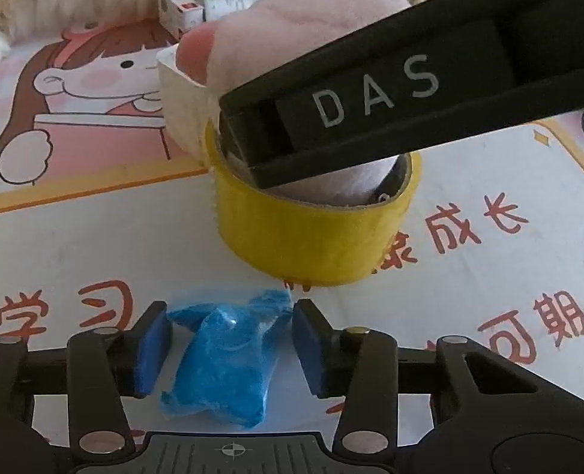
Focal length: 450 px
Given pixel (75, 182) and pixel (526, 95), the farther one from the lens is pixel (75, 182).
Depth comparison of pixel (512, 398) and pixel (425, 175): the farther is pixel (425, 175).
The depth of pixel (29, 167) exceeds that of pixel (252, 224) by 40 mm.
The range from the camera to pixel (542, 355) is 169 mm.
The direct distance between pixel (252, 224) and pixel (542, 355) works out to 137 mm.
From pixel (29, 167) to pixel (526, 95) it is 228 mm.
